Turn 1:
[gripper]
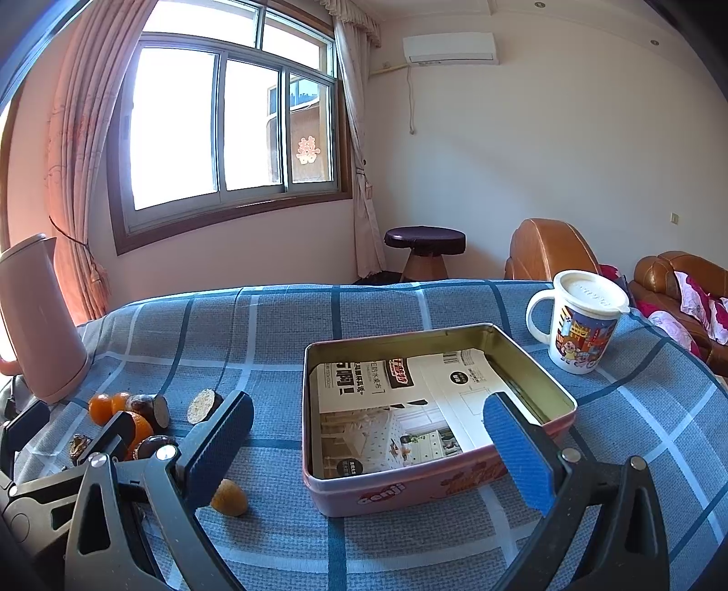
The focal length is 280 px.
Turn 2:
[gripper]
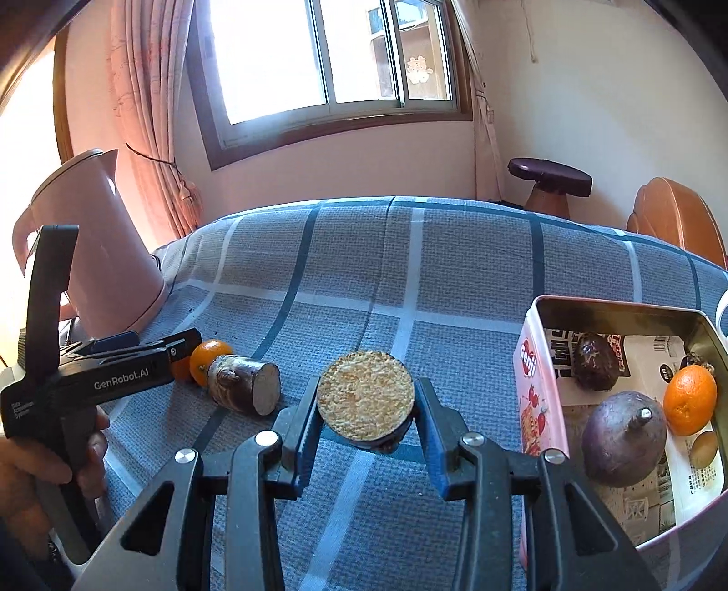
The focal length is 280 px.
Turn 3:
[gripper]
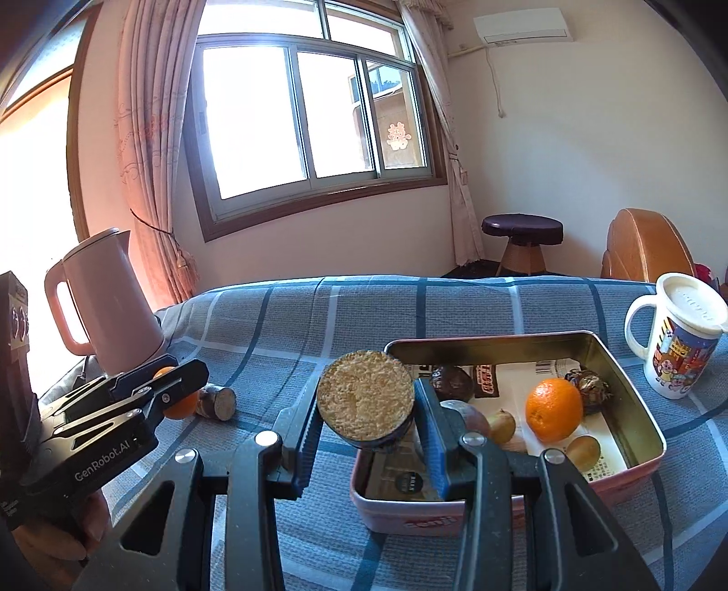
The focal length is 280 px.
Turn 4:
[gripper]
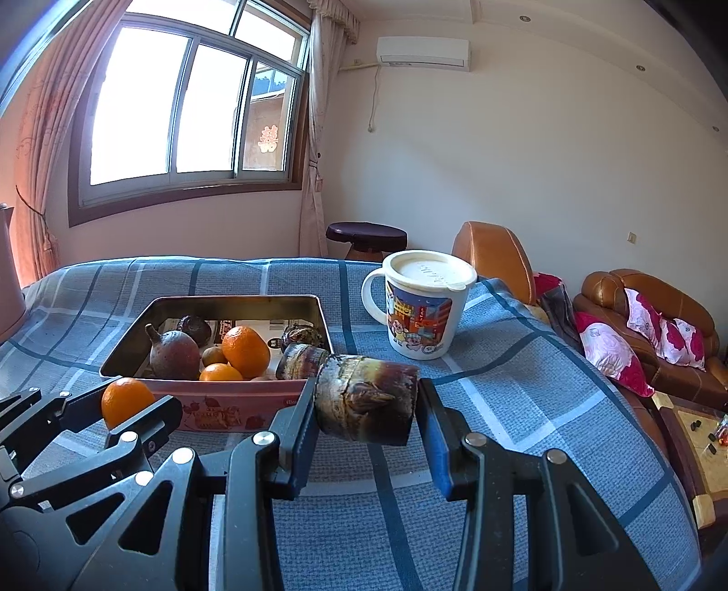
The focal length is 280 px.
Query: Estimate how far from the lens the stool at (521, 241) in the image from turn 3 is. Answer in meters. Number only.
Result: 1.634
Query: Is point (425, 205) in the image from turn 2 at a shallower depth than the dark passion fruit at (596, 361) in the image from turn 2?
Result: No
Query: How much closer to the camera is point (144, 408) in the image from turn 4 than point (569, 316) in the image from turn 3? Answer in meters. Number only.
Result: 0.138
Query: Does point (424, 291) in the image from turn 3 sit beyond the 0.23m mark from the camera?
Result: Yes
